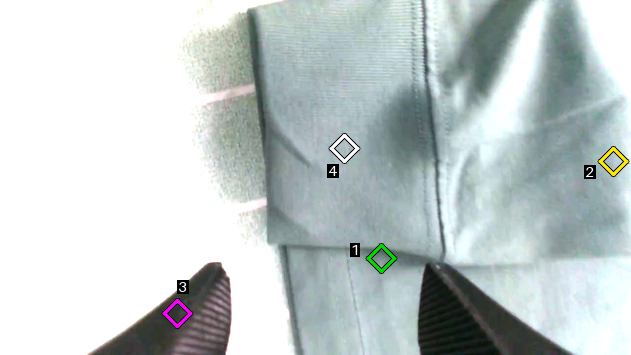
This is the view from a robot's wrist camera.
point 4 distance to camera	6 in.
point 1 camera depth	6 in.
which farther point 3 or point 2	Point 2.
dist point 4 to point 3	3 in.
